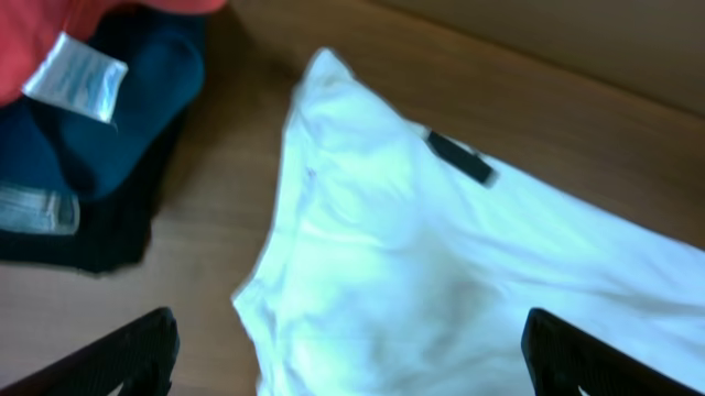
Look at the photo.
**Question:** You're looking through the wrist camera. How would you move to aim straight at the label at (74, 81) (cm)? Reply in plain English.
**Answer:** About 14 centimeters left and 5 centimeters up.

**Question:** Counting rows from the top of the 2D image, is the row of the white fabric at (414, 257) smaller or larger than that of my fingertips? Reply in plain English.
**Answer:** The row number is smaller for the white fabric at (414, 257).

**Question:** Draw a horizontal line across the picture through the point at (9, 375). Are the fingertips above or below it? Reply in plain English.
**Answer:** In the picture, the fingertips are above the point at (9, 375).

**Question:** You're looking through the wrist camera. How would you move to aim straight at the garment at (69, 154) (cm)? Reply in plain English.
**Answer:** About 16 centimeters left and 1 centimeter up.

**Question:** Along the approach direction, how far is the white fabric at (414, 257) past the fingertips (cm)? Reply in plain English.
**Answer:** 21 centimeters forward.

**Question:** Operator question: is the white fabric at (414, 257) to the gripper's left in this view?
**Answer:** No.

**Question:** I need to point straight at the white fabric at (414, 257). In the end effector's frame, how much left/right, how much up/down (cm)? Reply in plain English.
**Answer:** The gripper should go 6 centimeters right and 13 centimeters down.

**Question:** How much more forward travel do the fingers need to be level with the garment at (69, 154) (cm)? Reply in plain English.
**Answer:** Around 12 centimeters to go.

